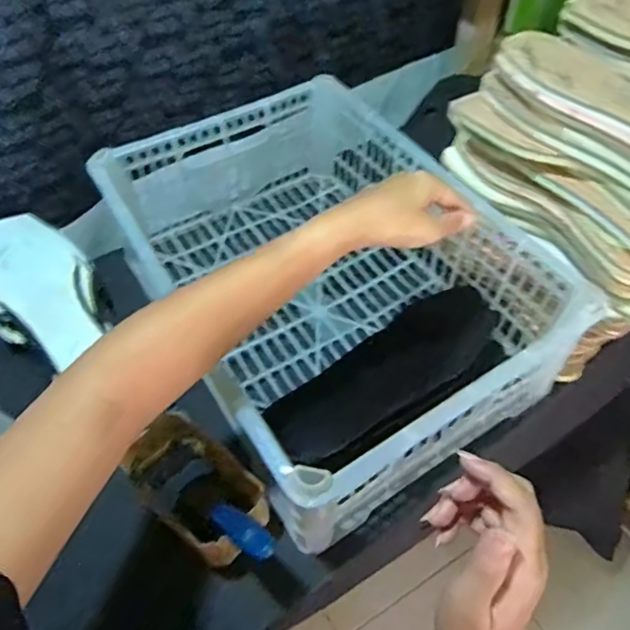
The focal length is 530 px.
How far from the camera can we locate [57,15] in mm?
625

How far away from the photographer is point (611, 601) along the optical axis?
3.816ft

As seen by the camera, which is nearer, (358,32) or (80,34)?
(80,34)

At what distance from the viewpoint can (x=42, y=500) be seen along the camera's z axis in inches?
10.54

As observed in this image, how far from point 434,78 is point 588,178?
0.68 meters

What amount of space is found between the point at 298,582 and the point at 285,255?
0.27 metres

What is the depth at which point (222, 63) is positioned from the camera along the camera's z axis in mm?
796

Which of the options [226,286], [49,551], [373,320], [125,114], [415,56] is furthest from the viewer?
[415,56]

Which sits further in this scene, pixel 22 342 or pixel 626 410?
pixel 626 410

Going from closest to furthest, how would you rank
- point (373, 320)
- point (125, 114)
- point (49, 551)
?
point (49, 551) < point (373, 320) < point (125, 114)

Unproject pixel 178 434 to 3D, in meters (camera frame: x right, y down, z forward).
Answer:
(-0.129, 0.113, 0.501)

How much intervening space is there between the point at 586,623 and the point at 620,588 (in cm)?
10.7

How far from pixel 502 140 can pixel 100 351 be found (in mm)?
413

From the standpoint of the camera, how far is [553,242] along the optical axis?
20.49 inches

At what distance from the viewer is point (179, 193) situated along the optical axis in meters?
0.64

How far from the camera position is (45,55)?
0.64 metres

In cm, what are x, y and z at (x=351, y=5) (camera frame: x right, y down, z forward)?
(6.0, -50.5, 86.8)

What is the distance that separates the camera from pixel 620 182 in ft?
1.46

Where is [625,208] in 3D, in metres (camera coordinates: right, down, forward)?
(0.259, -0.089, 0.443)

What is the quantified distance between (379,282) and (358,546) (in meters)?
0.30

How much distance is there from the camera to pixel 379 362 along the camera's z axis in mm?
508

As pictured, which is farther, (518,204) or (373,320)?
(373,320)

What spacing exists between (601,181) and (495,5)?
701 millimetres
